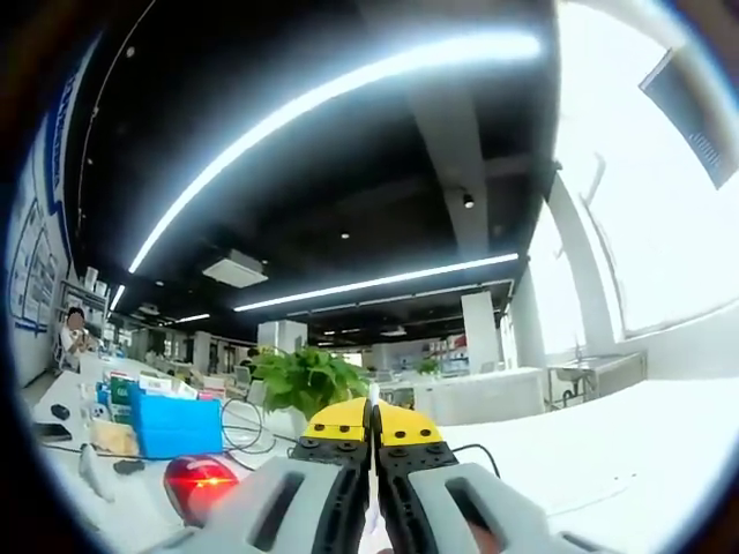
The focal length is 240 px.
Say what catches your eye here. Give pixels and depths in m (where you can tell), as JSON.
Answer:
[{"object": "person", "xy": [75, 335]}, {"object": "potted plant", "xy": [303, 379], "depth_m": 0.597}, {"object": "blue box", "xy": [173, 425]}]

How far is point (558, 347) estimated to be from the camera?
2.596 m

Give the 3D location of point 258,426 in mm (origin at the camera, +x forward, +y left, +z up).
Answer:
(717, 472, -531)

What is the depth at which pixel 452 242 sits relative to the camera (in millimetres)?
3415

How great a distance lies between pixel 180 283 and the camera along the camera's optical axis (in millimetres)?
3834

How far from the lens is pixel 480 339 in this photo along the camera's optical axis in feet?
15.194

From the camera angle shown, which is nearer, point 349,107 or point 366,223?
point 349,107

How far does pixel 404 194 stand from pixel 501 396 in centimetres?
226.3

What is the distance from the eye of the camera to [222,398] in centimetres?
88.6

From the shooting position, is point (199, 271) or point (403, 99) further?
point (199, 271)

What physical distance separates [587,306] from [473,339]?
3.098m

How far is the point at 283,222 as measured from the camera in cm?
282.8

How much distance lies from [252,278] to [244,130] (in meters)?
2.743

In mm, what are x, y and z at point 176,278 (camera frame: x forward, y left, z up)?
(3666, 4254, 130)

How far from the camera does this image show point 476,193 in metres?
2.439

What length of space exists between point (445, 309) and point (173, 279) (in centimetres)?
595.6

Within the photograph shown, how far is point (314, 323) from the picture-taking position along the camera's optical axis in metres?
5.075

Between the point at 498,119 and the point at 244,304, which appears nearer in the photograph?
the point at 498,119
